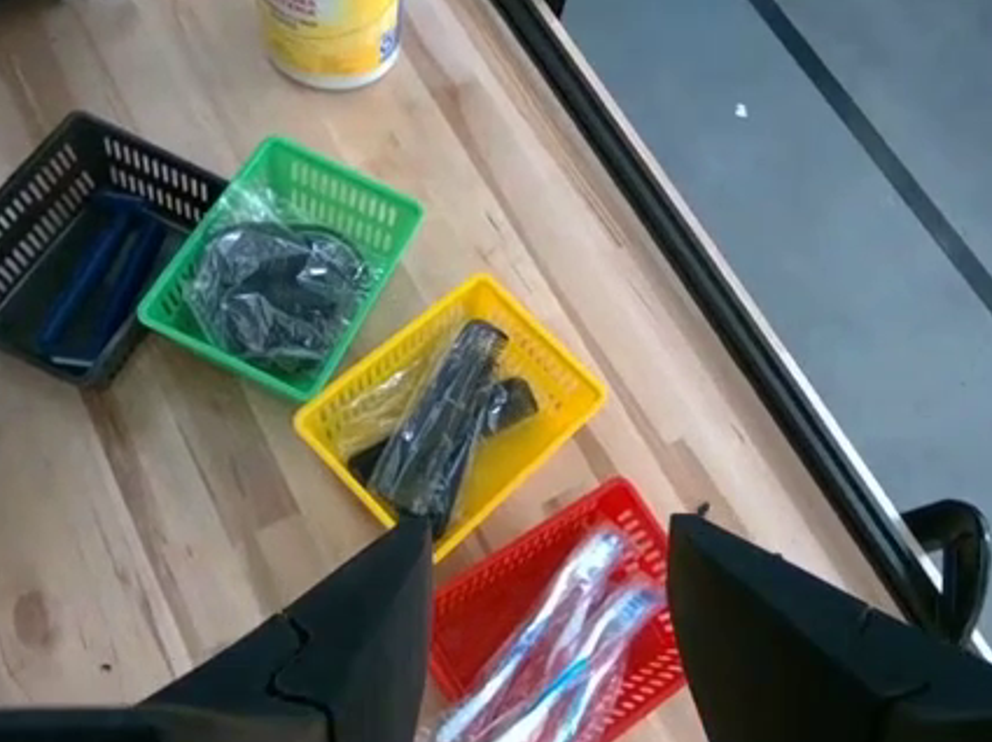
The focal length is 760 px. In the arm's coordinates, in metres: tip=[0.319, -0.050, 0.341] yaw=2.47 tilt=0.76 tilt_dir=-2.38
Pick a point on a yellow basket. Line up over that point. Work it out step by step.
Yellow basket: at (570, 390)
Going straight down, the gripper lands at: (424, 682)
Offset right in the picture ≈ 0.083 m
Offset up in the picture ≈ 0.171 m
Picture right, in the arm's axes = (cos(yaw), sin(yaw)) = (cos(2.47), sin(2.47)) = (-0.783, 0.622)
Picture up, in the arm's axes = (-sin(yaw), cos(yaw)) = (-0.622, -0.783)
Move = offset right × picture right + offset up × picture up = 0.083 × (-0.783, 0.622) + 0.171 × (-0.622, -0.783) = (-0.171, -0.082) m
New position = tip + move = (0.319, -0.050) + (-0.171, -0.082) = (0.148, -0.132) m
Length of the move = √((-0.171)² + (-0.082)²) = 0.190 m
Lined up already (within 0.02 m)? 0.190 ≥ 0.02, so no
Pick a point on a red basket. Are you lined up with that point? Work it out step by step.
Red basket: at (481, 607)
Going straight down, the gripper lands at: (424, 682)
Offset right in the picture ≈ 0.032 m
Offset up in the picture ≈ 0.042 m
Picture right, in the arm's axes = (cos(yaw), sin(yaw)) = (cos(2.47), sin(2.47)) = (-0.783, 0.622)
Picture up, in the arm's axes = (-sin(yaw), cos(yaw)) = (-0.622, -0.783)
Move = offset right × picture right + offset up × picture up = 0.032 × (-0.783, 0.622) + 0.042 × (-0.622, -0.783) = (-0.051, -0.013) m
New position = tip + move = (0.319, -0.050) + (-0.051, -0.013) = (0.268, -0.063) m
Length of the move = √((-0.051)² + (-0.013)²) = 0.053 m
Lined up (within 0.02 m)? 0.053 ≥ 0.02, so no
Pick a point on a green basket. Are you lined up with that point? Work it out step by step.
Green basket: at (330, 192)
Going straight down, the gripper lands at: (424, 682)
Offset right in the picture ≈ -0.074 m
Offset up in the picture ≈ 0.300 m
Picture right, in the arm's axes = (cos(yaw), sin(yaw)) = (cos(2.47), sin(2.47)) = (-0.783, 0.622)
Picture up, in the arm's axes = (-sin(yaw), cos(yaw)) = (-0.622, -0.783)
Move = offset right × picture right + offset up × picture up = -0.074 × (-0.783, 0.622) + 0.300 × (-0.622, -0.783) = (-0.129, -0.281) m
New position = tip + move = (0.319, -0.050) + (-0.129, -0.281) = (0.190, -0.331) m
Length of the move = √((-0.129)² + (-0.281)²) = 0.309 m
Lined up (within 0.02 m)? 0.309 ≥ 0.02, so no
